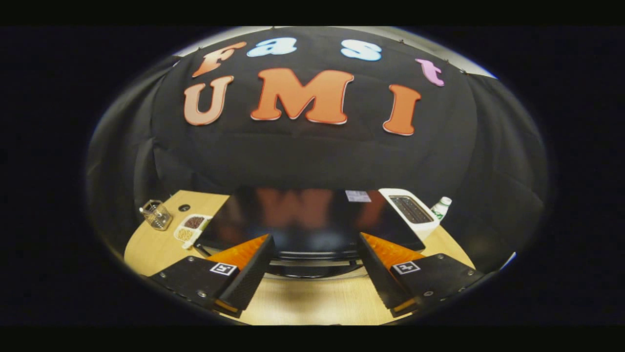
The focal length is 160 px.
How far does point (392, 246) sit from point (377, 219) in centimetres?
18.6

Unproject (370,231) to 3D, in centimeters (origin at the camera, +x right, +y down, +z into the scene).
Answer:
(9.5, 9.7, 25.7)

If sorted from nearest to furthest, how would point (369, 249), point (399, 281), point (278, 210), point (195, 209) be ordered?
point (399, 281), point (369, 249), point (278, 210), point (195, 209)

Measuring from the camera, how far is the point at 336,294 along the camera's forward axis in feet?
0.961

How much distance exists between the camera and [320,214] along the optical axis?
296 millimetres

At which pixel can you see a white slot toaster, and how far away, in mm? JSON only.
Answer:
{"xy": [411, 211], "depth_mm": 402}

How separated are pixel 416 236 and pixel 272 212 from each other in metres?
0.277

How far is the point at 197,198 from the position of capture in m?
0.616

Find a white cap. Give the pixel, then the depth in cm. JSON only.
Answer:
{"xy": [446, 200], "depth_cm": 40.5}

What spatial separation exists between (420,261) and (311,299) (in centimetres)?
33.6

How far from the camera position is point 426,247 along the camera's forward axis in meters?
0.430

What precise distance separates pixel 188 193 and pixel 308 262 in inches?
31.54

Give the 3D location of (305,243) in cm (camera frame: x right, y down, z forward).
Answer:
(-1.6, 10.6, 22.4)

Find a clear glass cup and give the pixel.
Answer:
[156, 213]

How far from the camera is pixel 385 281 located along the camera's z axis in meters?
0.072

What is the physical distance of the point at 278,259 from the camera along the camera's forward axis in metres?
0.193

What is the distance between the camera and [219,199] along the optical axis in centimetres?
63.2

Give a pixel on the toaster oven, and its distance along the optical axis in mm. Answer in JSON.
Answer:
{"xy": [313, 220], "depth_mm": 279}

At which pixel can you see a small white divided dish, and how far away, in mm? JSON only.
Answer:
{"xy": [191, 227], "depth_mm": 425}

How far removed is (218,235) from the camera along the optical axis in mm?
209

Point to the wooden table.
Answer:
(313,303)

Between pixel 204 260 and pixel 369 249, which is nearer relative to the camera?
pixel 204 260

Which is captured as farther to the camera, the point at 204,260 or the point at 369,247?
the point at 369,247
